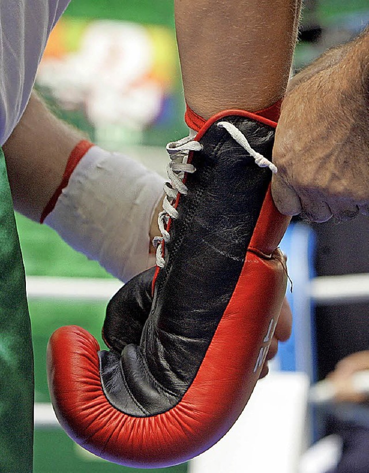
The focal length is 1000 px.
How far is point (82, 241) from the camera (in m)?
0.972
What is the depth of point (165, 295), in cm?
76.1
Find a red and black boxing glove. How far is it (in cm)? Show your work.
Position in the image: (186, 309)
Endpoints: (117, 461), (267, 119)
Apparent size = √((267 - 117)² + (461 - 119)²) = 373 px
Real size ≈ 28.0 cm
Depth = focal length × real size / apparent size = 1000 × 28.0 / 373 = 75.1 cm
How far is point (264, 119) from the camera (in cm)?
74.3
